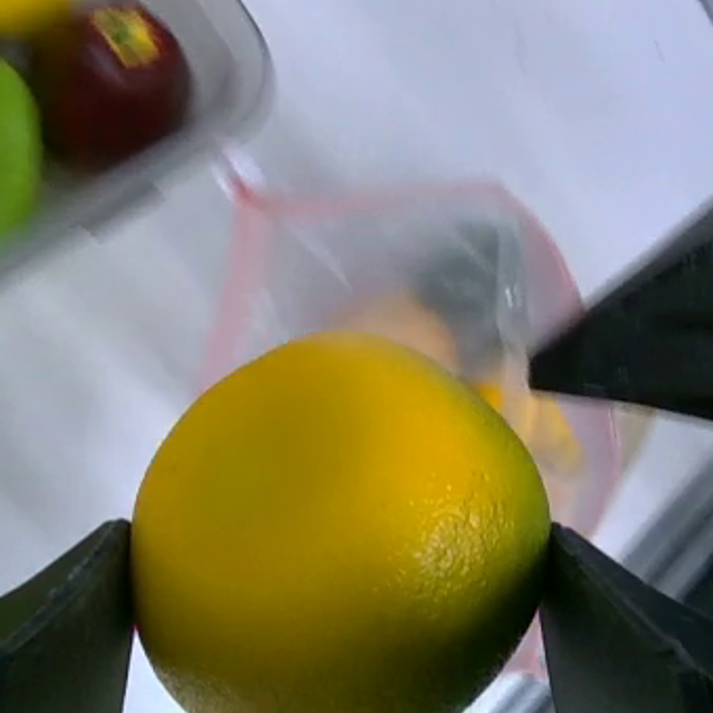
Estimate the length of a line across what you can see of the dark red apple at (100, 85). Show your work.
Real size ≈ 6.6 cm
Endpoints: (45, 117), (176, 42)
Apparent size = √((176 - 45)² + (117 - 42)²) = 151 px
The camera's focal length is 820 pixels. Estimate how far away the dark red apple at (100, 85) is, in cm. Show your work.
Depth = focal length × real size / apparent size = 820 × 6.6 / 151 = 35.8 cm
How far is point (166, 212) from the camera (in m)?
0.430
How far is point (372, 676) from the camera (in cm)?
11.7
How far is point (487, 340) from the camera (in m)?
0.503
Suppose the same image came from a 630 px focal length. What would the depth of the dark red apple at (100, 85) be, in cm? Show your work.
Depth = focal length × real size / apparent size = 630 × 6.6 / 151 = 27.5 cm
